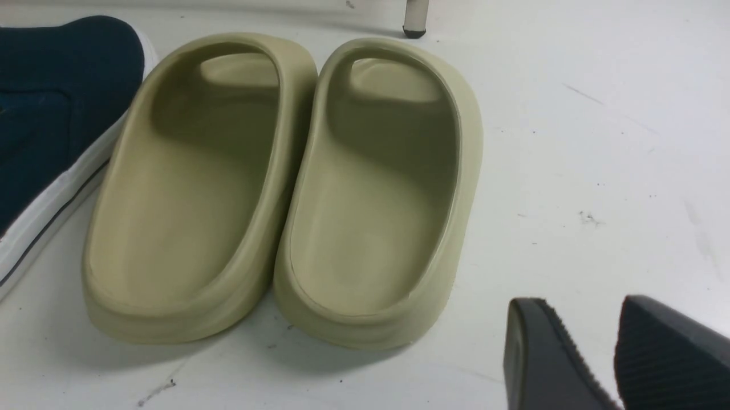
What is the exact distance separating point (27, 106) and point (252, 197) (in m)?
0.13

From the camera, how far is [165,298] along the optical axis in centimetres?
23.3

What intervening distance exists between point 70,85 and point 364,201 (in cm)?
19.0

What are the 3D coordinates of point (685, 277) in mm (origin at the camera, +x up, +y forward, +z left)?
(-34, 280, -166)

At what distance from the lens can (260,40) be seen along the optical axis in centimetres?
29.2

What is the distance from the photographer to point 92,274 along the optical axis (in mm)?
229

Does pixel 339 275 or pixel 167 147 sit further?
pixel 167 147

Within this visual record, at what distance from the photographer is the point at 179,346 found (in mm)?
241

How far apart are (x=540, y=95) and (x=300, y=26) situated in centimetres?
23.2

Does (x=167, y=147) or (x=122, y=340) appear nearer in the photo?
(x=122, y=340)

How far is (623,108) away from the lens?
1.307 ft

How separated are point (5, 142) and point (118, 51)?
0.397ft

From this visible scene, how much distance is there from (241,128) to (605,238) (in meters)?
0.23

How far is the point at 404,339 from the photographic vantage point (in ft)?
0.77

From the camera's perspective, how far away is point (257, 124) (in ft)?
1.04

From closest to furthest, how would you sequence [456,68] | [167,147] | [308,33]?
[167,147] → [456,68] → [308,33]

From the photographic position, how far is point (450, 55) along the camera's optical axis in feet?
1.49

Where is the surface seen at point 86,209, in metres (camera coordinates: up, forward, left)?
(0.003, 0.305, 0.169)

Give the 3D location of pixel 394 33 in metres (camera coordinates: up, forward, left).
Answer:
(0.170, 0.485, -0.018)

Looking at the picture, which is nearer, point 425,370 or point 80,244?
point 425,370

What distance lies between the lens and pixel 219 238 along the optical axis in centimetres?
26.3

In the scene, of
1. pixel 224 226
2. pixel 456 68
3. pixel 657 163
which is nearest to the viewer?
pixel 224 226

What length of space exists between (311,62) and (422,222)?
0.433 ft
